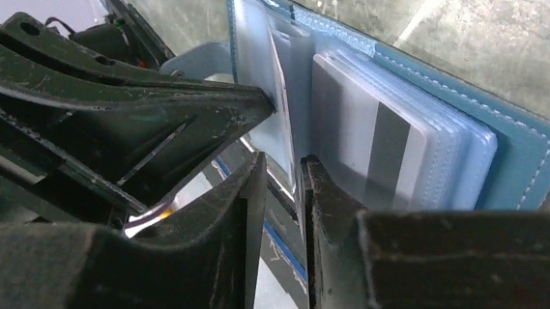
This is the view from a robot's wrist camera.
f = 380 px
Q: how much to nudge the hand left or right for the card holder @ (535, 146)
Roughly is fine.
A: 6 cm to the right
